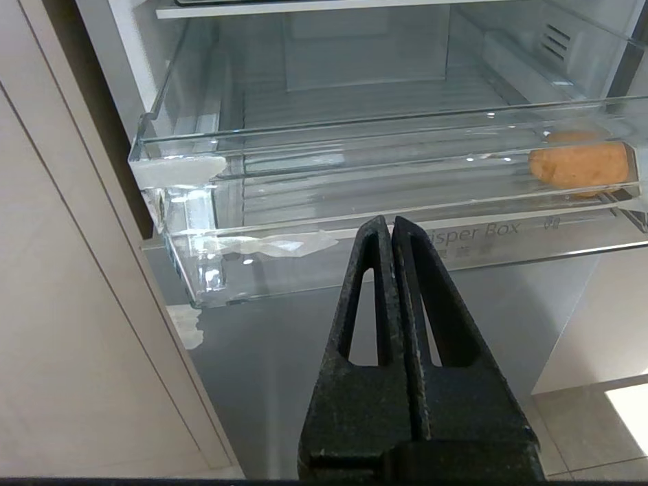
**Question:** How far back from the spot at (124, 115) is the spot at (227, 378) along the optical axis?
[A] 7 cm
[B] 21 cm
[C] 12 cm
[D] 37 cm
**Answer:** [B] 21 cm

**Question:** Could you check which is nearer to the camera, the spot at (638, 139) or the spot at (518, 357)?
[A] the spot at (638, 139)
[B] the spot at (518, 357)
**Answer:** [A] the spot at (638, 139)

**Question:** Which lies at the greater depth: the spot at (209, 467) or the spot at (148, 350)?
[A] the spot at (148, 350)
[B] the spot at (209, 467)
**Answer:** [B] the spot at (209, 467)

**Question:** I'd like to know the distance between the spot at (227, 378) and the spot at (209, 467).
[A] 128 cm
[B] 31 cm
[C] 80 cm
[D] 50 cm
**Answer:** [D] 50 cm

